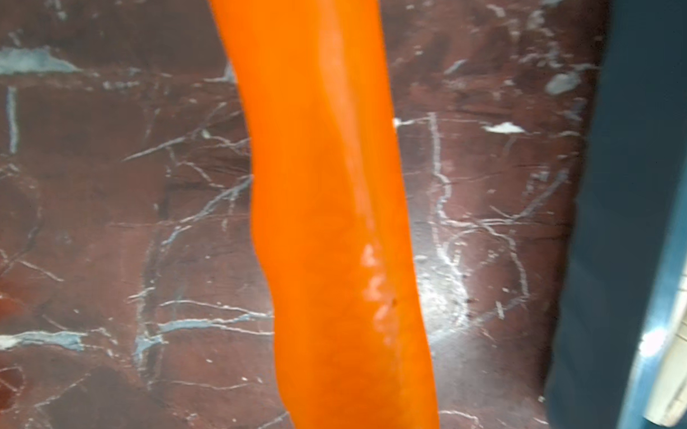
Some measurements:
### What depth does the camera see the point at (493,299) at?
The depth is 172 mm.

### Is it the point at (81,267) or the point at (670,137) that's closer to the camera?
The point at (670,137), by the look of it.

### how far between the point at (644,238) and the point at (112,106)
Close to 181 mm.

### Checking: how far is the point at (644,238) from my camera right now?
Roughly 100 mm from the viewpoint.

